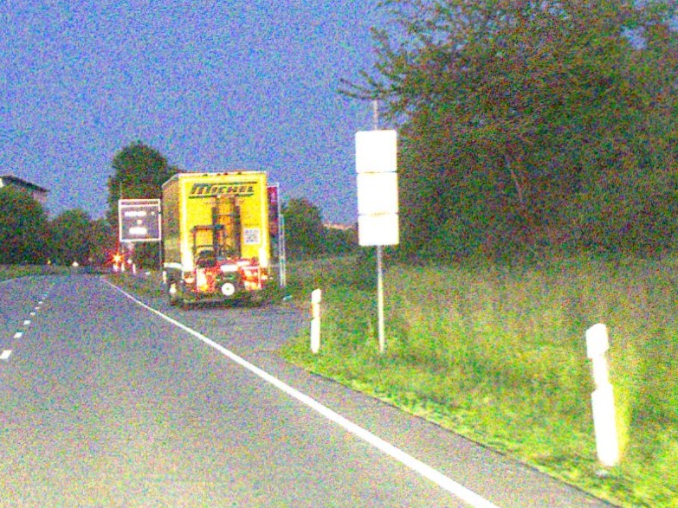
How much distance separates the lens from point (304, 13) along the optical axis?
4409 cm

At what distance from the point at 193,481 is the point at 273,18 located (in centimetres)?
2455

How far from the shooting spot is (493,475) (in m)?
20.8

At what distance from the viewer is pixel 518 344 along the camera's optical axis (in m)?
38.3

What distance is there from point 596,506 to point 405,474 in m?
2.73

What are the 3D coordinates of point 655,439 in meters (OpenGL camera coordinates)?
(2.56, -1.49, -24.18)

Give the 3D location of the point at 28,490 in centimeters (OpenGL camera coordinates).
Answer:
(-207, -156, -1967)

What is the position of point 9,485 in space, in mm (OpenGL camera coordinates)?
(-2193, -1538, -19694)

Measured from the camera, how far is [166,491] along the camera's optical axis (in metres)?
19.4

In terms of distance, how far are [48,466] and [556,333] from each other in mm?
18049

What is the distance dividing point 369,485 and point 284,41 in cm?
2499

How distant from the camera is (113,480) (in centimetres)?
2022

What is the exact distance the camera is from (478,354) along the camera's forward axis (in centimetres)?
4056

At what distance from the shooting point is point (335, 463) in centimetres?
2205

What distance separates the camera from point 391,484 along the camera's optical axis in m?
19.9

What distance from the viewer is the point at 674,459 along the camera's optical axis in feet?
72.5
